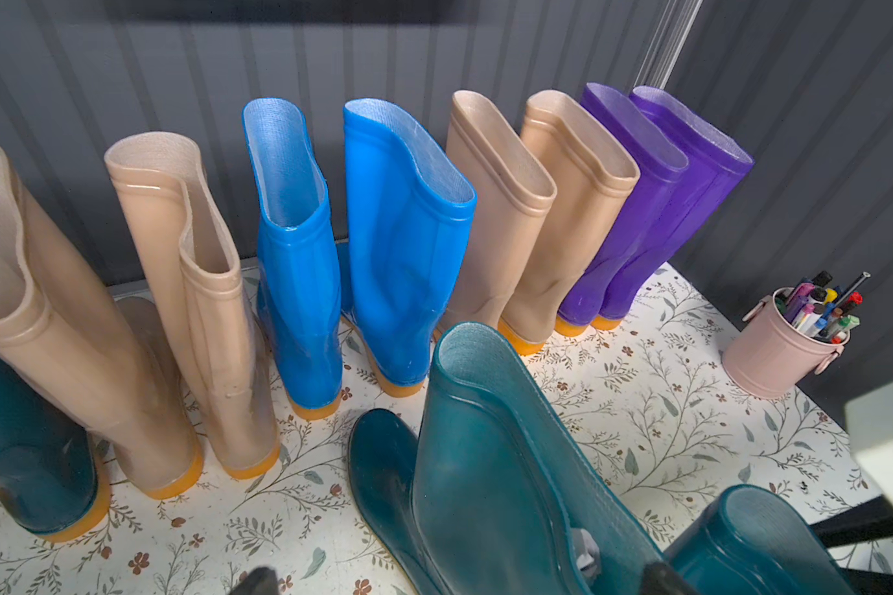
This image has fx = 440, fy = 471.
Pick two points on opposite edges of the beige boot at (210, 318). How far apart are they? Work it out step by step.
True size: about 29.0 cm
Opposite edges: (145, 133), (264, 471)
Size in the image = sqrt((264 - 145)^2 + (471 - 133)^2) = 358 px
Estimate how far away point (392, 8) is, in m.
0.517
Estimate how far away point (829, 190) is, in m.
0.592
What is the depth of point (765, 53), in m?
0.618
